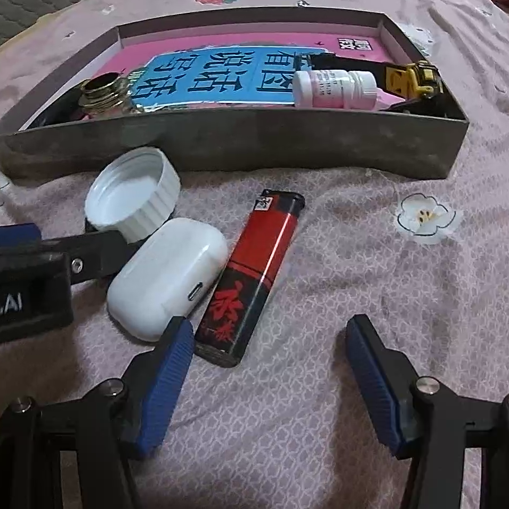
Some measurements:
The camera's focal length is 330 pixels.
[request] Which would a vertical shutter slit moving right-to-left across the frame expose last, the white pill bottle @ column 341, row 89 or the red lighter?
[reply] the red lighter
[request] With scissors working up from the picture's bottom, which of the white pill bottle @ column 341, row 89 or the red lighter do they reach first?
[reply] the red lighter
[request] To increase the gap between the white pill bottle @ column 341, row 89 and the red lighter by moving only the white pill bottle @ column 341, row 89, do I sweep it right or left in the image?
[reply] right
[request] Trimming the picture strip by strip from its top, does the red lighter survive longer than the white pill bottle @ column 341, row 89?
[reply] yes
